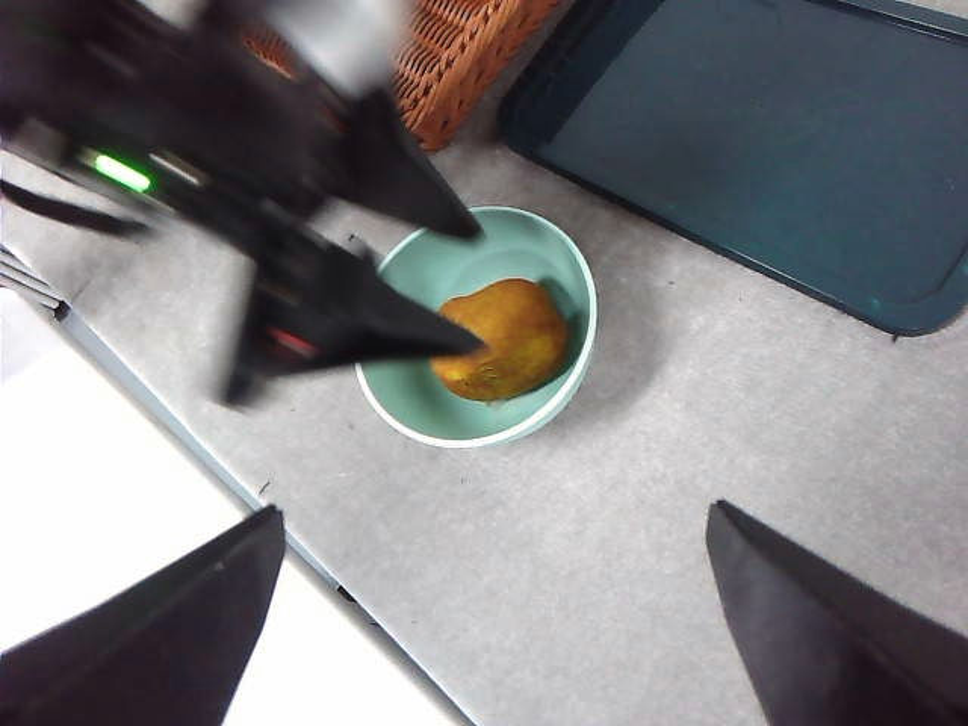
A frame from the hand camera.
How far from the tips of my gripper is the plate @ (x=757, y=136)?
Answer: 0.309 m
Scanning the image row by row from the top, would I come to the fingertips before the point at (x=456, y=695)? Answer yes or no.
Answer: yes
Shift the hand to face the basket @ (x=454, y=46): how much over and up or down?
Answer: left by 0.022 m, then up by 0.097 m
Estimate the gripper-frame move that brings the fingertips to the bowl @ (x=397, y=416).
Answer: left by 0.048 m, then down by 0.070 m, then forward by 0.188 m
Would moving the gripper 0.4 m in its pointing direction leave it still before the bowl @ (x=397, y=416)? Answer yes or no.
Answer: no
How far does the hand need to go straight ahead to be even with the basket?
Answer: 0.296 m
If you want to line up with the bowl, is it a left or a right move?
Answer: left
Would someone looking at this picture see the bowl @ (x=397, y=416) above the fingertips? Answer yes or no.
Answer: yes
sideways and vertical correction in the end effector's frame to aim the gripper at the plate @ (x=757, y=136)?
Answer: right by 0.136 m, then up by 0.052 m
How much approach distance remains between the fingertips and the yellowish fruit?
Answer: 0.197 m
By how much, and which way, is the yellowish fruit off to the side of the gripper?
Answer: right by 0.004 m
